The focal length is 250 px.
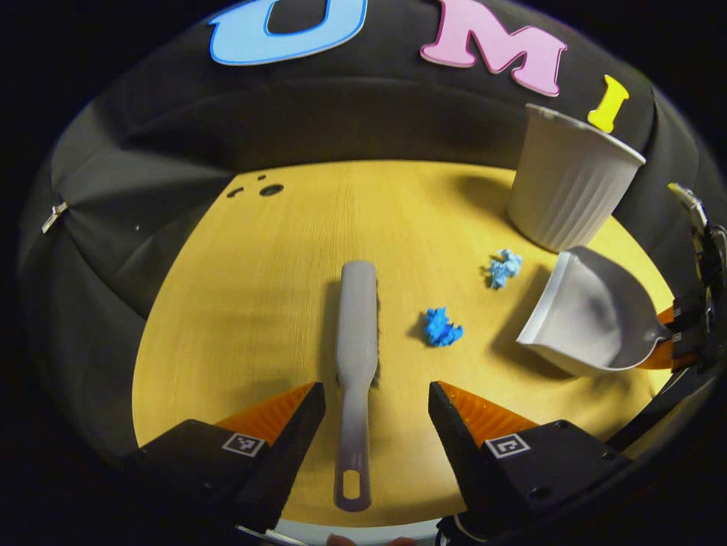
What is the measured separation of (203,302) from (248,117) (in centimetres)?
40.7

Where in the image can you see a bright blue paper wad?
[441,327]

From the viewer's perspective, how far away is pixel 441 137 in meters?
0.444

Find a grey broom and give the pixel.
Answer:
[356, 356]

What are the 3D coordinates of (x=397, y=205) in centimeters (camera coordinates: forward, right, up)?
(39.0, 5.6, 12.8)

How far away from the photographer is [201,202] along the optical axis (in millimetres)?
486

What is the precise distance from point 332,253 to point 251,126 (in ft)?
1.234

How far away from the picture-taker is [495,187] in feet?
1.475

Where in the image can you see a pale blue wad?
[503, 267]

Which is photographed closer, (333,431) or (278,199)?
(333,431)

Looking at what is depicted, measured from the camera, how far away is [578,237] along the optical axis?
26.3 centimetres

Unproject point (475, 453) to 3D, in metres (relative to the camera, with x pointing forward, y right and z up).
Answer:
(0.060, 0.041, -0.078)

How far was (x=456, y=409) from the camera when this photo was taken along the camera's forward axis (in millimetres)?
96

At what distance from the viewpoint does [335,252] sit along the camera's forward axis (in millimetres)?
319

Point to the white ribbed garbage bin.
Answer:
(568,190)

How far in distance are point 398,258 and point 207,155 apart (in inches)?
20.16

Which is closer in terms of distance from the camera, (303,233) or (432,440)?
(432,440)

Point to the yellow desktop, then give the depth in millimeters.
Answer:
[257,302], 265 millimeters

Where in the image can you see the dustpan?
(587, 315)

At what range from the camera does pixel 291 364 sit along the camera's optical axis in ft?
0.706

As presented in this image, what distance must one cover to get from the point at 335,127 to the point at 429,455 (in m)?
0.601

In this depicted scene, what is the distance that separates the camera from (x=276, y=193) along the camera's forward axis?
1.431 ft

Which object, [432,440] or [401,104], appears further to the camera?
[401,104]
